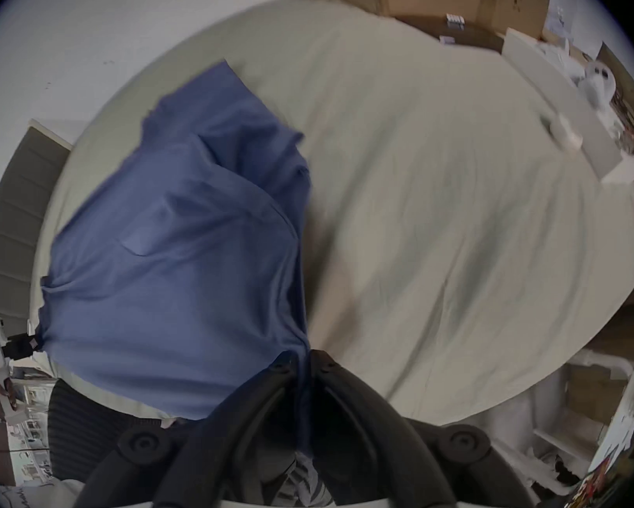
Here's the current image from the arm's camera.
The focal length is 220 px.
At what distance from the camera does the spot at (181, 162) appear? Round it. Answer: 16 centimeters from the camera.
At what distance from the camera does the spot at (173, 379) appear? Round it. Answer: 15 centimeters from the camera.
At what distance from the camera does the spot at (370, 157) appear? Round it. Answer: 16 centimeters from the camera.
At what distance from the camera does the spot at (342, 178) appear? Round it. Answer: 16 centimeters from the camera.
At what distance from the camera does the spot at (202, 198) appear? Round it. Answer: 16 centimeters from the camera.
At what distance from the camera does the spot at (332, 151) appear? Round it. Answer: 17 centimeters from the camera.
